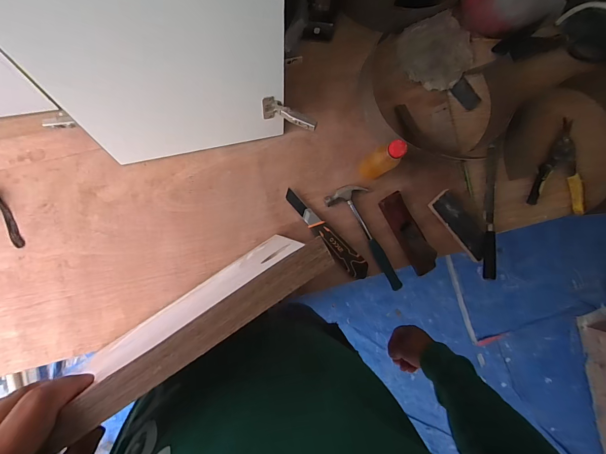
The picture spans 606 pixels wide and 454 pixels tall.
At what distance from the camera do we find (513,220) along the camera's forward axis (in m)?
0.76

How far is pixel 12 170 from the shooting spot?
617mm

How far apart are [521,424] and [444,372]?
11.7cm

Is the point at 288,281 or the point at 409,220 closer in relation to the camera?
the point at 288,281

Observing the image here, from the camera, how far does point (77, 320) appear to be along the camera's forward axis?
2.072ft

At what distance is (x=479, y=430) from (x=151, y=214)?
67.2 cm

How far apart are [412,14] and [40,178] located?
2.799 ft

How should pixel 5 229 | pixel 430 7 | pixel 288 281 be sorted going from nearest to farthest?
pixel 288 281
pixel 5 229
pixel 430 7

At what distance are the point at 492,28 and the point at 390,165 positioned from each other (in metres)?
0.45

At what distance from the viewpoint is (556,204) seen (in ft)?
2.46

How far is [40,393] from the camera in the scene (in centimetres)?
20.0

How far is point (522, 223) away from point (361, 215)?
16.44 inches

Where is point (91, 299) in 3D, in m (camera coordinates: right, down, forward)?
(-0.426, 0.145, 0.635)

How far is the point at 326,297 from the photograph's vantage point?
129.8cm

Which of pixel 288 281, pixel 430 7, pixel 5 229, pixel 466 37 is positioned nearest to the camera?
pixel 288 281

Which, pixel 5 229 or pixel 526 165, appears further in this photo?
pixel 526 165

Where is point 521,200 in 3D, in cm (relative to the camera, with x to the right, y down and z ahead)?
(52.2, -6.3, 75.2)

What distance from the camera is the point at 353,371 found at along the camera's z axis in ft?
1.23

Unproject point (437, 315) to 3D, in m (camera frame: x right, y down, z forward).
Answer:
(0.566, 0.374, 1.332)

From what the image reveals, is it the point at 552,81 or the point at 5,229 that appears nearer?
the point at 5,229

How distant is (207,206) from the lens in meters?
0.67

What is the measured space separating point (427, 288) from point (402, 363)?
2.621 ft

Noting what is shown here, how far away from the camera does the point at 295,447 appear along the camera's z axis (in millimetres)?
226
